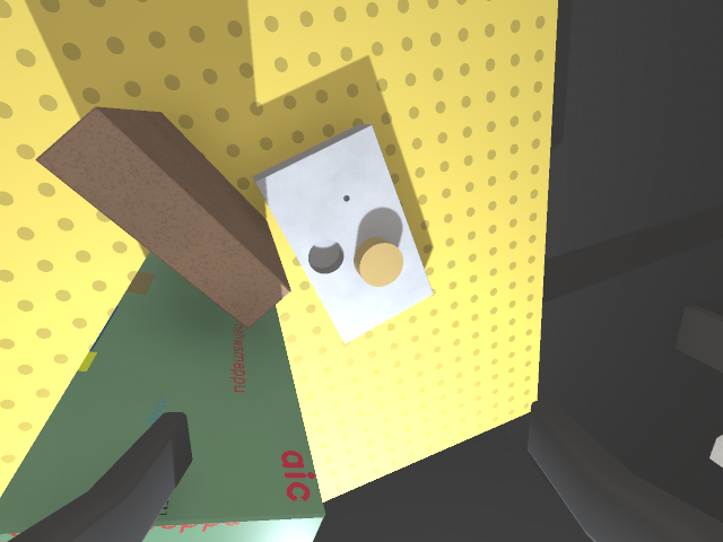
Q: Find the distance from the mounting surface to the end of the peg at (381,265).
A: 1.8 cm
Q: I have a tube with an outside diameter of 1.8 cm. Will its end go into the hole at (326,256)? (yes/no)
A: yes
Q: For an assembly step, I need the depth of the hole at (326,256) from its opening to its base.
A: 1.5 cm
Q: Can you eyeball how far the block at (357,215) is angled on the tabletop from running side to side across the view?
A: 67°
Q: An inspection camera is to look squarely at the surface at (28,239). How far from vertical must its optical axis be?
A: 0°
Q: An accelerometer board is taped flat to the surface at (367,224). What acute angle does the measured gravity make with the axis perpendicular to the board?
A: 0°
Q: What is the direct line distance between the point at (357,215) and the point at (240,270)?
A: 15.6 cm
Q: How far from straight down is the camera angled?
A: 29°
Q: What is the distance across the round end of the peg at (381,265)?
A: 4.1 cm
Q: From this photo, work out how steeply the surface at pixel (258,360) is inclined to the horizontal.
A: 90°
